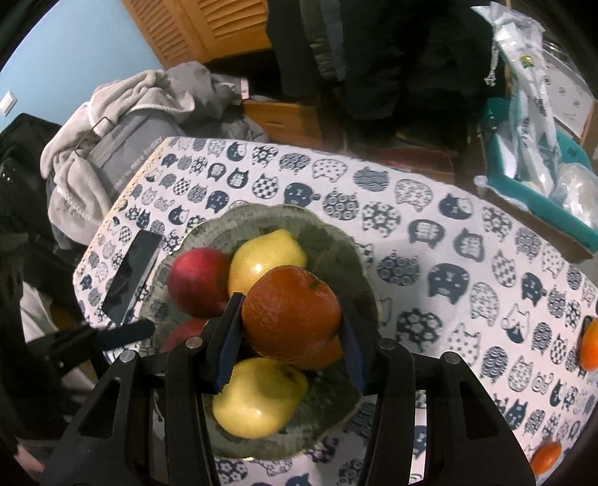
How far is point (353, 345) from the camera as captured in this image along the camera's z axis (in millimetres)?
82

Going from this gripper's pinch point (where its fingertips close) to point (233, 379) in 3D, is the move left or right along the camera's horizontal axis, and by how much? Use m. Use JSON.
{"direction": "left", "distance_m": 0.041}

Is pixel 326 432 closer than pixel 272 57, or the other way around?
pixel 326 432

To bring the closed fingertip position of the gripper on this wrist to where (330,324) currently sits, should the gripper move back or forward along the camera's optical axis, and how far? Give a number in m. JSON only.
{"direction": "back", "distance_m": 0.037}

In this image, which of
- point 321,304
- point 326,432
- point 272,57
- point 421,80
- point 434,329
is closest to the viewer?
point 321,304

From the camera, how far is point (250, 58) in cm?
66.7

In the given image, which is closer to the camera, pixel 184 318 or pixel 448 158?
pixel 184 318

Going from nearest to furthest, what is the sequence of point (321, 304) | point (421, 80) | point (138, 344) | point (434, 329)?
point (321, 304), point (434, 329), point (138, 344), point (421, 80)

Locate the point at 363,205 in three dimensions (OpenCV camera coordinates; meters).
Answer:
(0.081, -0.039, 0.239)

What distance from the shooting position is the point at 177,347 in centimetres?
7.0

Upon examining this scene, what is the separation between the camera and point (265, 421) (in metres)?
0.121

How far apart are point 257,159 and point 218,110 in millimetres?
495

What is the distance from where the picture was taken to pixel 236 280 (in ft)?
0.677

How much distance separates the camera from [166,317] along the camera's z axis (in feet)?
0.846

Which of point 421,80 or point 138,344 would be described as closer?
point 138,344

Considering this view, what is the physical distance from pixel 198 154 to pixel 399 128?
57.5 centimetres

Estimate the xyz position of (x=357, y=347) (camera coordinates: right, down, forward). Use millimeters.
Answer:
(26, 39, 77)

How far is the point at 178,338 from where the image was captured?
17.8 centimetres

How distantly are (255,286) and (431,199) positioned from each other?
0.693 ft

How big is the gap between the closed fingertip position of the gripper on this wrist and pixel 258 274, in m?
0.074

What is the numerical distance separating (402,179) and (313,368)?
0.212m

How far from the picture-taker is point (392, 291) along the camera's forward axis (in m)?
0.190

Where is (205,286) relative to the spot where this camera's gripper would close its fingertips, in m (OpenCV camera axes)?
(-0.079, 0.004, 0.072)

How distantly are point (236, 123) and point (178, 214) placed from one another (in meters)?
0.563

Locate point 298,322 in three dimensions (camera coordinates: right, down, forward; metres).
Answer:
(0.004, 0.032, 0.088)

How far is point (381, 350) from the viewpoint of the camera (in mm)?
73

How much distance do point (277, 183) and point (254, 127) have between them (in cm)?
62.8
